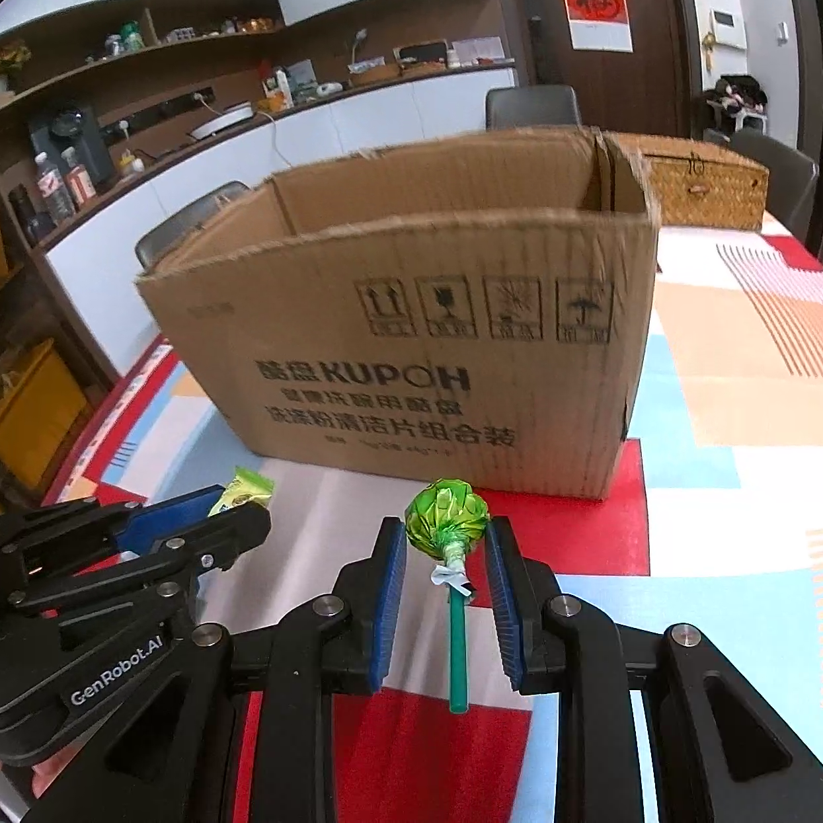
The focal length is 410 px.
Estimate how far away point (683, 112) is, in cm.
146.4
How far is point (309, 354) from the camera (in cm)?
16.3
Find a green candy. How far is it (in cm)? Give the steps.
Pixel: (447, 517)
Endpoints: (412, 501), (480, 537)
Size in pixels = √((480 - 412)² + (537 - 501)²) = 77 px
Actual size ≈ 2.2 cm
Depth = focal length × actual size / size in pixels = 410 × 2.2 / 77 = 11.7 cm
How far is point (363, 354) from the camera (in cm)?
15.4
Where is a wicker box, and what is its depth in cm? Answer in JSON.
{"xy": [701, 182], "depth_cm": 35.5}
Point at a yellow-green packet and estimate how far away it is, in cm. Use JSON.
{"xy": [246, 487], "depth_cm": 15.9}
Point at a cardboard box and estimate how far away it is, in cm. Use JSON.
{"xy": [426, 311], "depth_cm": 13.0}
